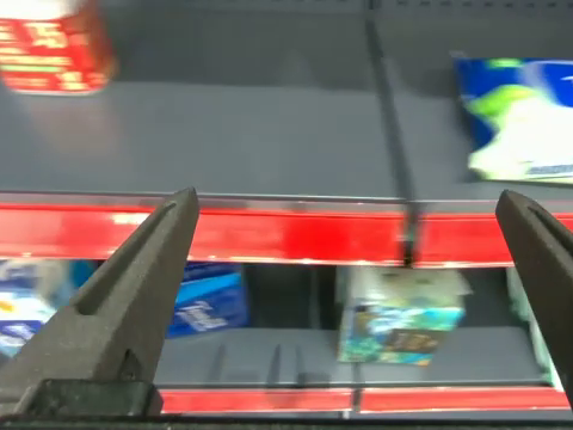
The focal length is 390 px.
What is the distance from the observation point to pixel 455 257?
0.265m

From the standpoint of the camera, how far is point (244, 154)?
30.3 centimetres

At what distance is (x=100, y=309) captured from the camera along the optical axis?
0.081 meters

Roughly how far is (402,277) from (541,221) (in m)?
0.366

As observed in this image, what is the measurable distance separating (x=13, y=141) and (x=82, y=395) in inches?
12.99

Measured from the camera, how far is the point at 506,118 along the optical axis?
0.254 m

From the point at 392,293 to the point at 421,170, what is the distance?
0.202 metres

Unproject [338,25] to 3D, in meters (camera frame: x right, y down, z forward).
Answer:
(0.059, -0.212, 0.433)

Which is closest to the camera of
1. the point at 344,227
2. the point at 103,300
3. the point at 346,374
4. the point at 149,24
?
the point at 103,300

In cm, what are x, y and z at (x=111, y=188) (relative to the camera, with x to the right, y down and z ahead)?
(-12.5, -1.9, 28.9)

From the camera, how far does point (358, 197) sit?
269mm

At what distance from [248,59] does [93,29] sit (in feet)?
0.440

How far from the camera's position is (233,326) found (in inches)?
25.18

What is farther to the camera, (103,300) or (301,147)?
(301,147)

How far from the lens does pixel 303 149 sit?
30.3 cm

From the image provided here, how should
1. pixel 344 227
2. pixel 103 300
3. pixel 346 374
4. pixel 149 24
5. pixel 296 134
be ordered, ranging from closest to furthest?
pixel 103 300 → pixel 344 227 → pixel 296 134 → pixel 149 24 → pixel 346 374

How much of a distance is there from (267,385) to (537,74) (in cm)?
52.5

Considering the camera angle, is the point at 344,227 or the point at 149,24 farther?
the point at 149,24

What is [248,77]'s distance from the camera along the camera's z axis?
36.7 centimetres

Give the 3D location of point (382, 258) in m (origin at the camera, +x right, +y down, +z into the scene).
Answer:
(0.068, 0.031, 0.269)

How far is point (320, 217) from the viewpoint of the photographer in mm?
261

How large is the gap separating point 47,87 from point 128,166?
12.4 cm

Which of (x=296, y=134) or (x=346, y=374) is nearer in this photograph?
(x=296, y=134)
